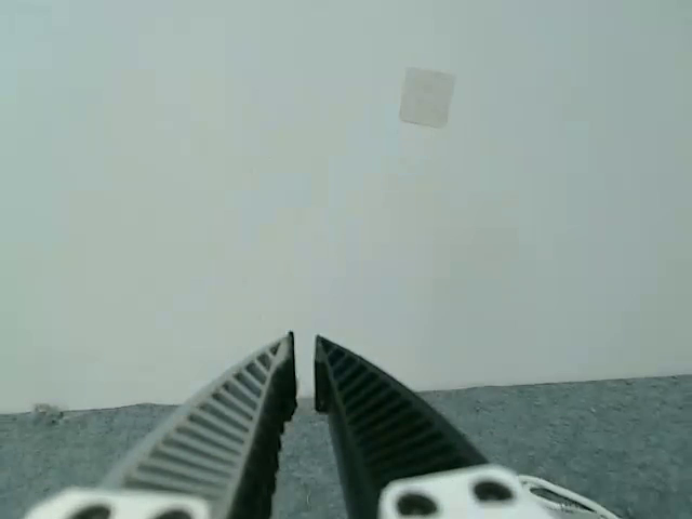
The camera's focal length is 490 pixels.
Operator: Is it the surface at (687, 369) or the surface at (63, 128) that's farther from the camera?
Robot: surface at (687, 369)
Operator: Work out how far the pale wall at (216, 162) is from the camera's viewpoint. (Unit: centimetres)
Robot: 53.4
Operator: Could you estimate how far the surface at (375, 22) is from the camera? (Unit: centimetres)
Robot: 51.3
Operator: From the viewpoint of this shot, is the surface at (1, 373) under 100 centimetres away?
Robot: yep
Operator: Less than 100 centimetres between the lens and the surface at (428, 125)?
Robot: yep
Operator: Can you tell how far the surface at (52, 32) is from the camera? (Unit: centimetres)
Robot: 48.3
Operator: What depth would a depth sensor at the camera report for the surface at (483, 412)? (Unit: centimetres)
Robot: 54.2
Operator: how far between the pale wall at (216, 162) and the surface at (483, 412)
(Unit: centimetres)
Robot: 40.2
